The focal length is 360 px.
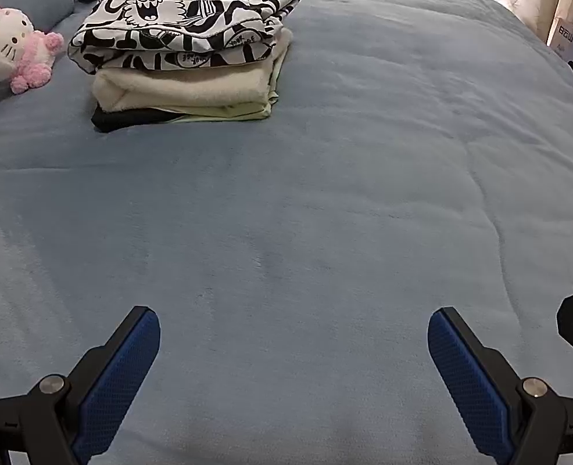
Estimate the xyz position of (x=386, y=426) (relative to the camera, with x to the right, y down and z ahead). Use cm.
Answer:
(7.7, 15.3, 24.3)

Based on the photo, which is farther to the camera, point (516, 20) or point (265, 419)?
point (516, 20)

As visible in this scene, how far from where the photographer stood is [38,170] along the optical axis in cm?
40.2

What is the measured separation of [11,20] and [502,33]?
115.9 cm

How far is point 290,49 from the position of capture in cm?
57.3

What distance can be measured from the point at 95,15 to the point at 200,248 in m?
0.372

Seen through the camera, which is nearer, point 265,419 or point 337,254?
point 265,419

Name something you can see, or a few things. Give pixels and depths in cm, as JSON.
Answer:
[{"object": "blue bed", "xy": [350, 198], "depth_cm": 37.8}]

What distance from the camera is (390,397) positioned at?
257 millimetres

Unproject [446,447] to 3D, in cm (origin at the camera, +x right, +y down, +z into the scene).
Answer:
(12.7, 17.5, 22.8)

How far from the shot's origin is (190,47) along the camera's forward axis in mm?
392

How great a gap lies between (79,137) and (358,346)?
456 mm

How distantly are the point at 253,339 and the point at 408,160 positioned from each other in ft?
0.927

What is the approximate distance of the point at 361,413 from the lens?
25.1cm

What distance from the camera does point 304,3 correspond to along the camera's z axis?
713 mm

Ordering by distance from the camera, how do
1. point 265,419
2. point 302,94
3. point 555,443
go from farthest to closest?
point 302,94, point 265,419, point 555,443

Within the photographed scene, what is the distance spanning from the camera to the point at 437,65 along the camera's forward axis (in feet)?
1.871

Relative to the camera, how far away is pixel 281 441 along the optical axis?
23.8 cm
